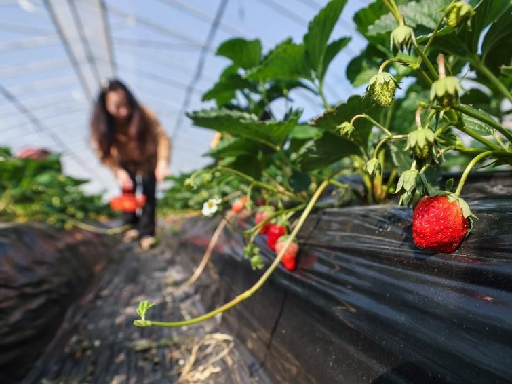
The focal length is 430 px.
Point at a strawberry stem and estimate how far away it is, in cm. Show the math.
Pixel: (256, 285)
Opposite edges: (137, 325), (327, 183)
Span in the image = sqrt((327 - 137)**2 + (325 - 183)**2) = 237 px
Physical span ~ 20.1 cm
Distance from the camera = focal length * physical span / span in the image = 430 * 20.1 / 237 = 36.5 cm
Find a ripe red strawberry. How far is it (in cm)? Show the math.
Pixel: (439, 224)
Opposite edges: (438, 251), (441, 196)
Span in the image = sqrt((441 - 438)**2 + (251 - 196)**2) = 55 px
Physical span ~ 3.4 cm
Distance from the camera = focal length * physical span / span in the image = 430 * 3.4 / 55 = 26.6 cm
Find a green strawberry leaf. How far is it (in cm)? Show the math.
Pixel: (247, 125)
Opposite edges: (188, 117), (289, 132)
Span in the image = sqrt((289 - 188)**2 + (132 - 117)**2) = 102 px
Physical span ~ 9.4 cm
Distance from the camera = focal length * physical span / span in the image = 430 * 9.4 / 102 = 39.6 cm
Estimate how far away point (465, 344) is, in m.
0.246
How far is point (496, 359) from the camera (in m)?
0.232
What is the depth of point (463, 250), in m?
0.274
